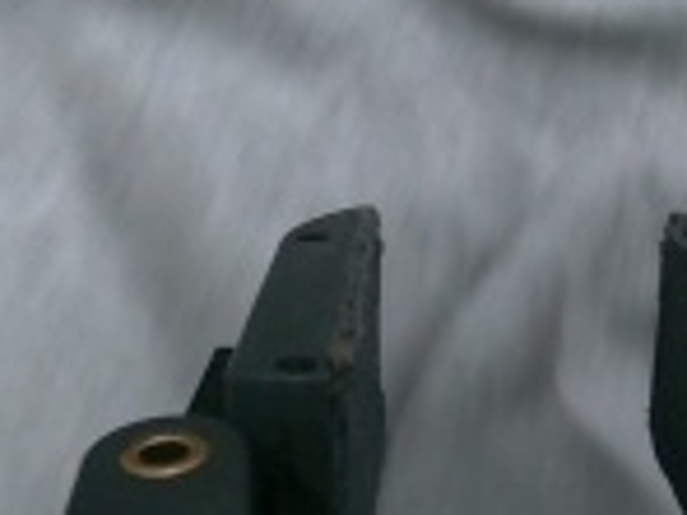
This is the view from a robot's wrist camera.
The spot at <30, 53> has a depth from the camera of 6.5 inches.
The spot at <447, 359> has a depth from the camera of 5.5 inches.
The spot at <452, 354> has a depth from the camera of 5.6 inches.
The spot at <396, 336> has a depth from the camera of 5.6 inches.
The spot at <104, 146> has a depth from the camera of 6.2 inches.
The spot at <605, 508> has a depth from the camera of 5.2 inches.
